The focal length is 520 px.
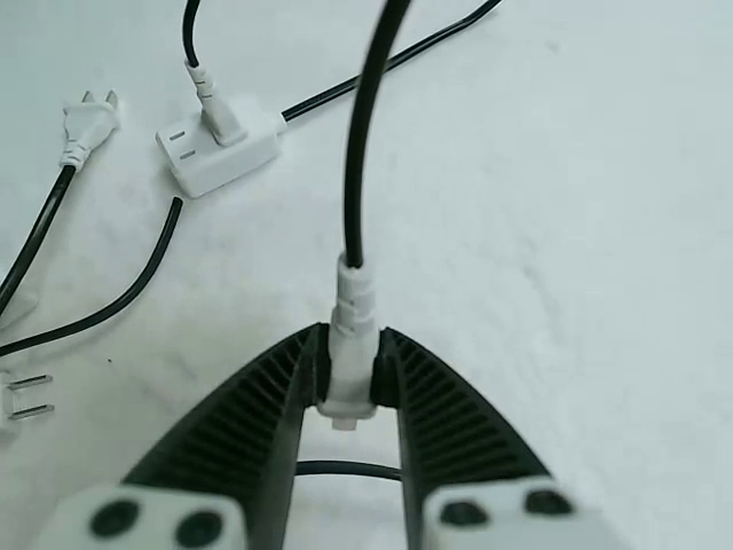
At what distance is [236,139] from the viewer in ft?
0.73

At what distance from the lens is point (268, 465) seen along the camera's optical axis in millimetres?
87

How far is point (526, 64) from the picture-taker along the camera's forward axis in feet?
0.82

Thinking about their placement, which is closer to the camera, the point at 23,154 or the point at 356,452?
the point at 356,452

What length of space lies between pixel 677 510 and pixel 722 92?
18.2 centimetres

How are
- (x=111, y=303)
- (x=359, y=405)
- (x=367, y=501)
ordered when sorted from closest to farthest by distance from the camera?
(x=359, y=405) → (x=367, y=501) → (x=111, y=303)

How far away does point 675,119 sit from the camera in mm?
234

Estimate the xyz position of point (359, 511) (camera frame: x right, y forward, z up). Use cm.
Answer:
(0.0, 19.2, -8.9)

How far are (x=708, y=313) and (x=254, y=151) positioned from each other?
0.645ft

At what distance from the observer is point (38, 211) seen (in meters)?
0.25

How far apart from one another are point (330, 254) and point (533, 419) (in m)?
0.10

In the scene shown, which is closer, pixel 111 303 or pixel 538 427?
pixel 538 427

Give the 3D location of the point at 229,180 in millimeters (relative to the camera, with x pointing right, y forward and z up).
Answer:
(-59, 236, 40)

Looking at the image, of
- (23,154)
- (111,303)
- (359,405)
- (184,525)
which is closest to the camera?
(184,525)

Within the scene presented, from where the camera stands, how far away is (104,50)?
27.7 centimetres

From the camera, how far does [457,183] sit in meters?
0.23

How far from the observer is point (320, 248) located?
0.746ft

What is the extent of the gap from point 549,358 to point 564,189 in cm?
7.5

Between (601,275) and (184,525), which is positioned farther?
(601,275)

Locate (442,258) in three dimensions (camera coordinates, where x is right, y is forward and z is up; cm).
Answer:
(3.5, 22.1, 0.4)

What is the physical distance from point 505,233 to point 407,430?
0.14 m

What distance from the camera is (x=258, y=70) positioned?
0.26 meters
